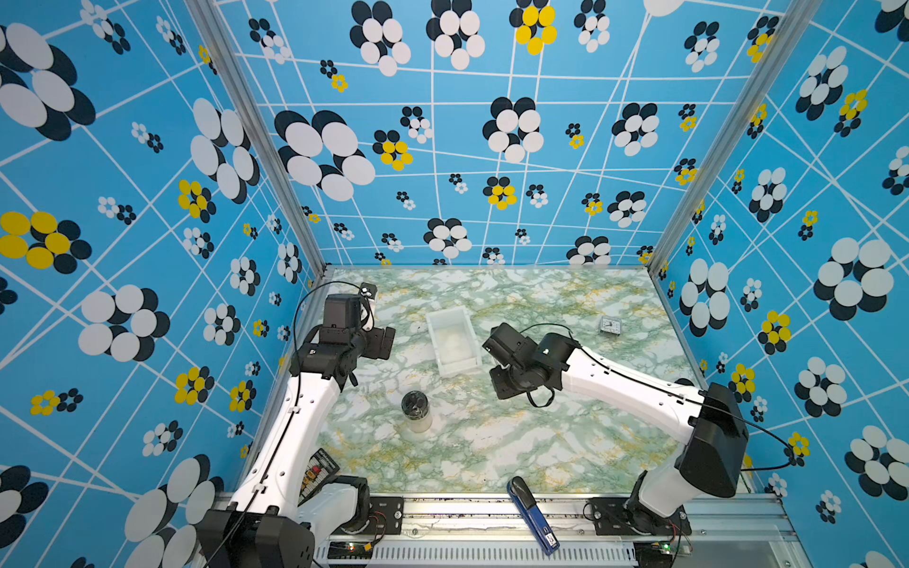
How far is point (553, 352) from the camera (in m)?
0.557
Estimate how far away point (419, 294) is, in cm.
115.0
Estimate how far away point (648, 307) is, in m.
1.112
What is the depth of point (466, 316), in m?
1.005
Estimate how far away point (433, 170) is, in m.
0.993
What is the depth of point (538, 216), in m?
1.111
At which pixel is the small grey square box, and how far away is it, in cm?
(612, 325), 104.1 cm
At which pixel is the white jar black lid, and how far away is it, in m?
(415, 405), 0.797 m
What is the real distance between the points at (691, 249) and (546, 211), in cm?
45.7
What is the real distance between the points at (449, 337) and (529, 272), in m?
0.383
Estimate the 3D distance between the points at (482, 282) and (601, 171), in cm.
48.9
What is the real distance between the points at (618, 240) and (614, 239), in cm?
1.4
